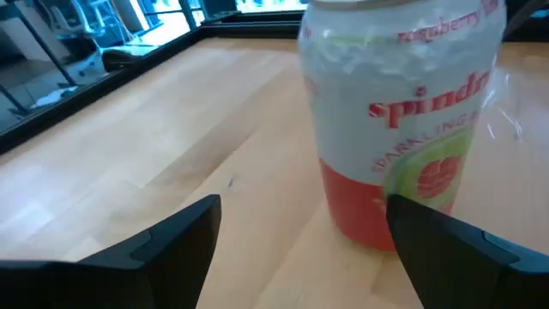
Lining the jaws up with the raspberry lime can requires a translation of 2.4 cm right and 5.6 cm up.
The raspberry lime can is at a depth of 7.8 cm.
